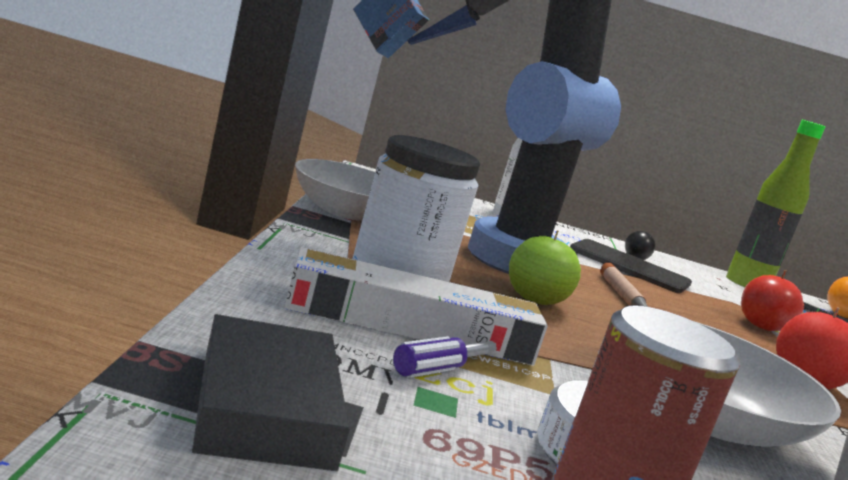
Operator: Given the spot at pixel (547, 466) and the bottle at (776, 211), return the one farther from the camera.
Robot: Farther: the bottle at (776, 211)
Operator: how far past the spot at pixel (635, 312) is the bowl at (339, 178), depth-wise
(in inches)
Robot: 21 inches.
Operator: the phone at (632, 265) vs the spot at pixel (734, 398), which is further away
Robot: The phone at (632, 265), I'd say.
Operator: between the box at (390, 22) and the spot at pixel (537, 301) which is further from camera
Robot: It's the box at (390, 22).
